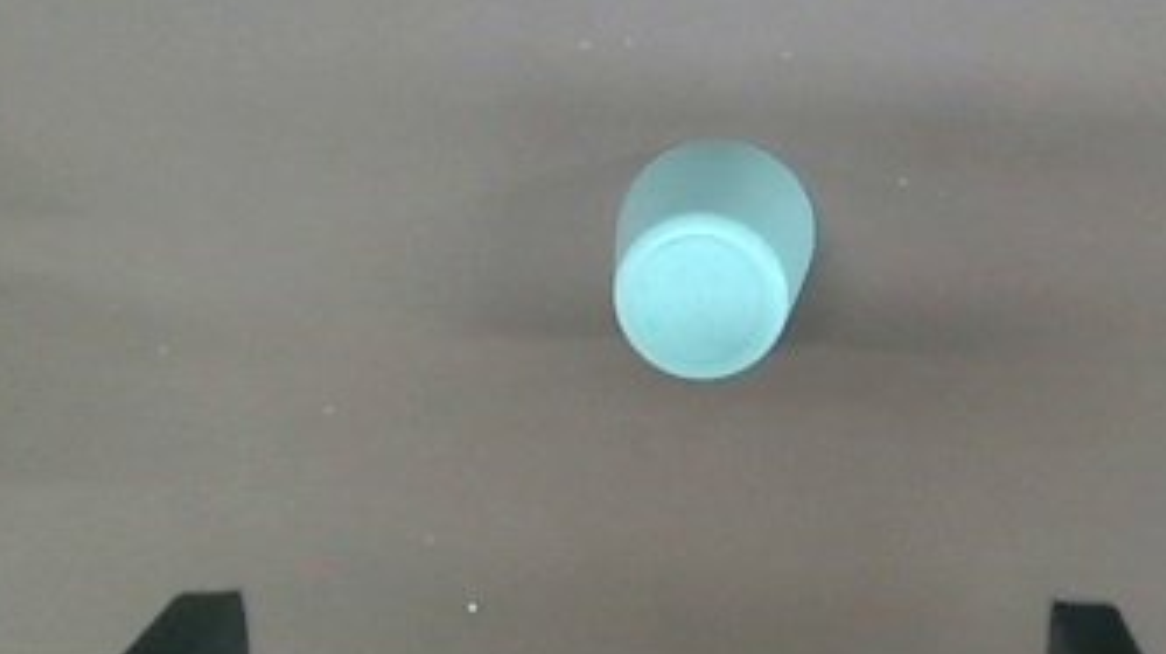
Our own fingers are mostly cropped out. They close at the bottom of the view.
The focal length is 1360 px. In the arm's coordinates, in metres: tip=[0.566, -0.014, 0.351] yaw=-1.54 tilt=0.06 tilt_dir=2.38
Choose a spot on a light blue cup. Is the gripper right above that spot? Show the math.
Light blue cup: at (716, 222)
Spot straight below the gripper: (748, 165)
Offset right in the image ≈ -0.008 m
Offset up in the image ≈ -0.009 m
Image right, in the arm's axes = (cos(yaw), sin(yaw)) = (cos(-1.54), sin(-1.54)) = (0.031, -1.000)
Image up, in the arm's axes = (-sin(yaw), cos(yaw)) = (1.000, 0.031)
Move = offset right · image right + offset up · image up = -0.008 · (0.031, -1.000) + (-0.009) · (1.000, 0.031) = (-0.009, 0.008) m
Goal = tip + move = (0.566, -0.014) + (-0.009, 0.008) = (0.557, -0.006) m
Distance to move = √((-0.009)² + 0.008²) = 0.012 m
Lined up (within 0.02 m)? 0.012 < 0.02, so yes
